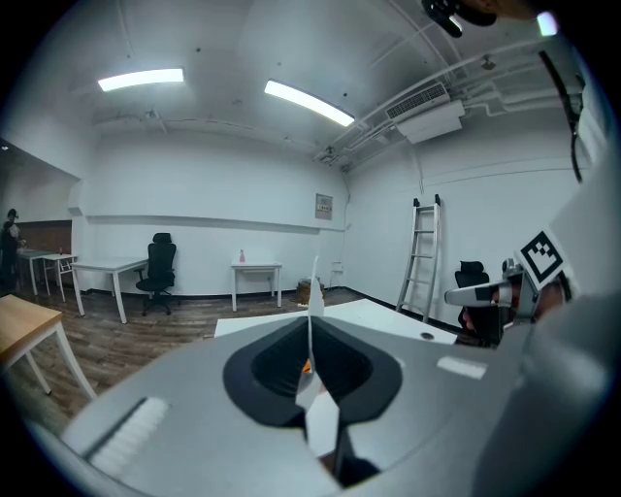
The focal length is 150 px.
Under 520 cm from the camera, the wall notice at (322, 207)? yes
Which object lies further away from the lens, point (290, 143) or point (420, 194)? point (290, 143)
Find the distance between point (387, 182) and the camera. about 221 cm
Compute the depth of point (255, 175) in camera coordinates. about 222 cm
Where along the depth axis is point (296, 257), counting from the camera? about 273 cm
What's the range from the camera to point (411, 169)? about 181 cm
